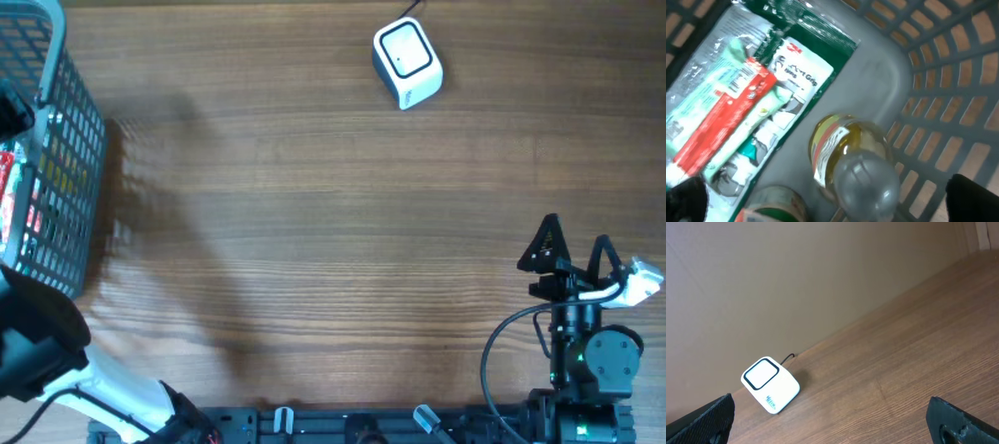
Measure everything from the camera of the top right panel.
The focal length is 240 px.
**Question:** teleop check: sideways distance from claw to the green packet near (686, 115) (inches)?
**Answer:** 5.2 in left

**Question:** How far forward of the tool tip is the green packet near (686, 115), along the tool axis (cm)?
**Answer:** 12.8 cm

